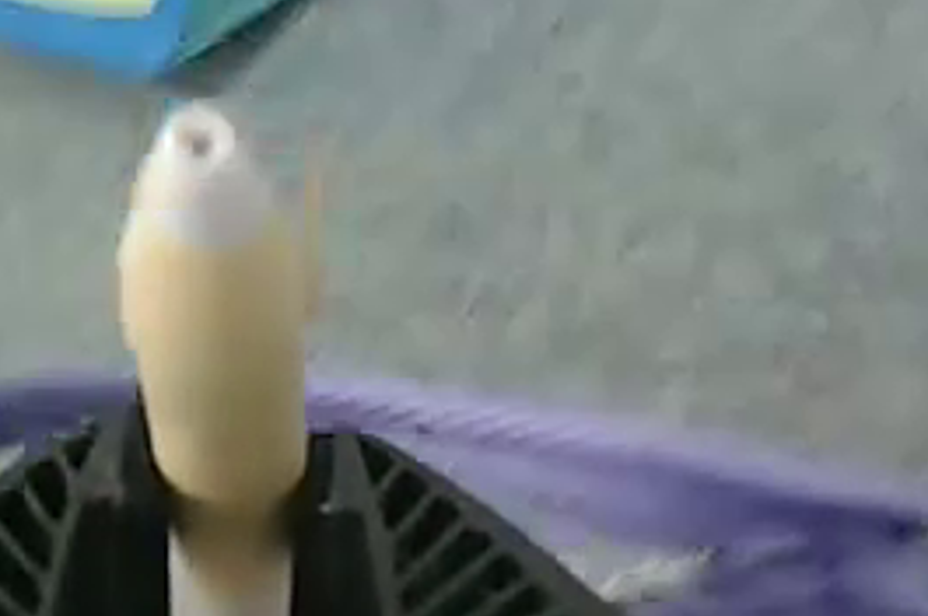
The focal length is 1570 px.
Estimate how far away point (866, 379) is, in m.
0.349
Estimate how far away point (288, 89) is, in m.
0.518
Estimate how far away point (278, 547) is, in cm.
12.5
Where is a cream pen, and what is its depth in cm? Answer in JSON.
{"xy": [215, 260], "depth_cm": 9.9}
